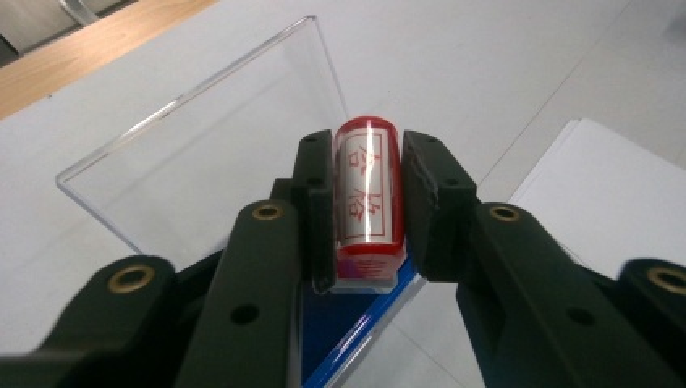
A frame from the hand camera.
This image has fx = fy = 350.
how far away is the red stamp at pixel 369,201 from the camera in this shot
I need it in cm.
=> 10.2 centimeters.
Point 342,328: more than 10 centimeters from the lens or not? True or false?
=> True.
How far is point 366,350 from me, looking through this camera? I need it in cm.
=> 18.1 centimeters.
